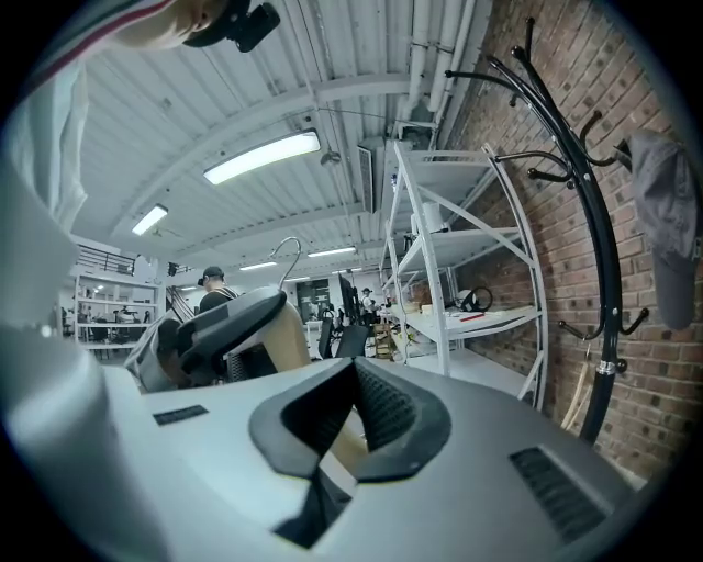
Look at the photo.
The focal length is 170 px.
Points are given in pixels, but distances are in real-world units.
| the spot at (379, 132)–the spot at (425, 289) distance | 167 centimetres |
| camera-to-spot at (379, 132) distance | 141 centimetres |
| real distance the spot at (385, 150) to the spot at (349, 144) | 45 centimetres |
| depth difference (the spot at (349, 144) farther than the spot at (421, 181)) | 65 centimetres |
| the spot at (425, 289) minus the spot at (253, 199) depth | -99 centimetres |
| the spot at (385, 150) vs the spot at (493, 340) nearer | The spot at (493, 340) |
